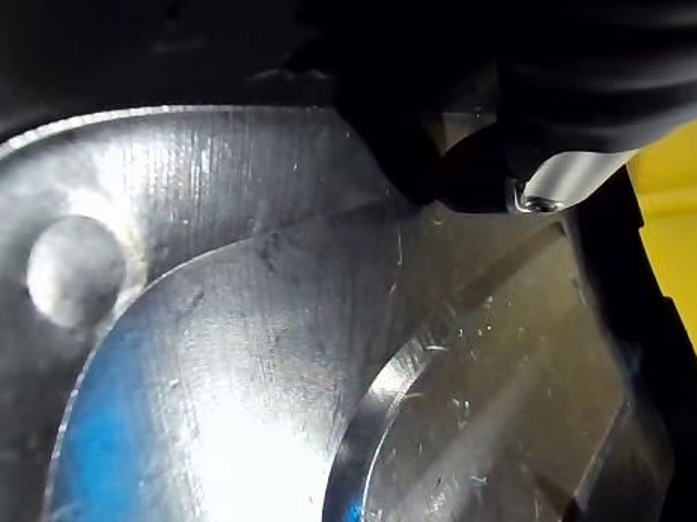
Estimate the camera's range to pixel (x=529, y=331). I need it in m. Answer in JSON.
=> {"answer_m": 0.15}
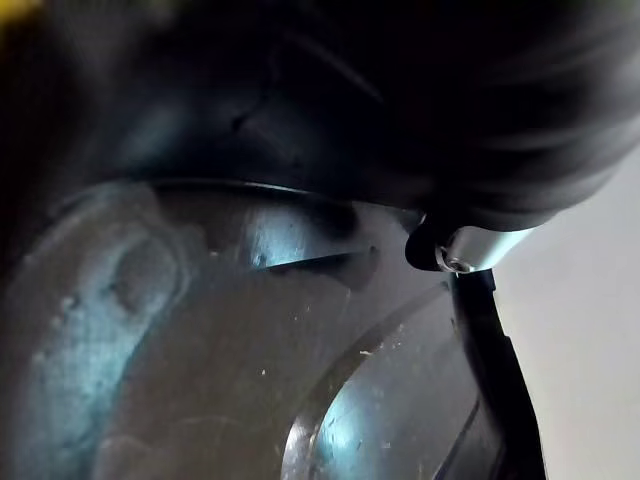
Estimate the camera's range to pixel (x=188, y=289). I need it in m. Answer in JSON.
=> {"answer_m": 0.08}
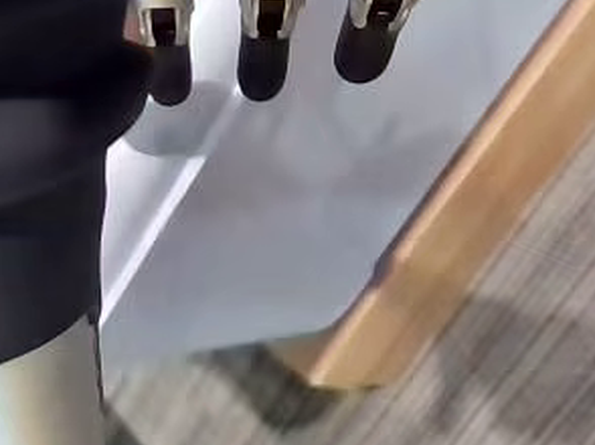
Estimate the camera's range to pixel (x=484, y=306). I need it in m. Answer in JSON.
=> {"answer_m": 0.61}
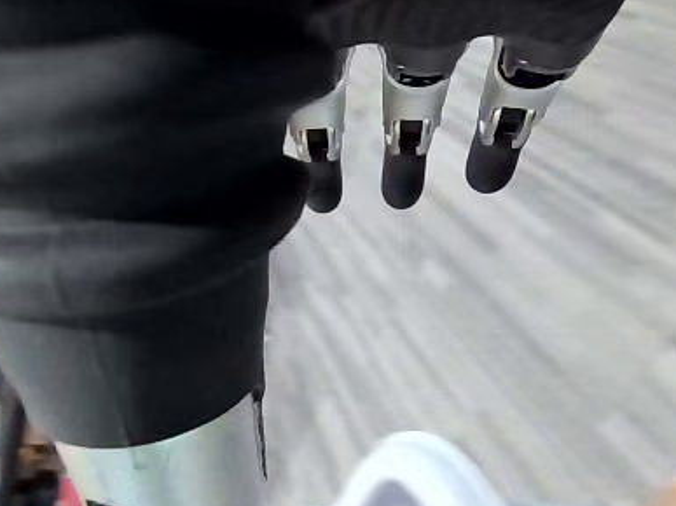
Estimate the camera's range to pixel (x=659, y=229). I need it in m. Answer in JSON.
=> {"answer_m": 0.69}
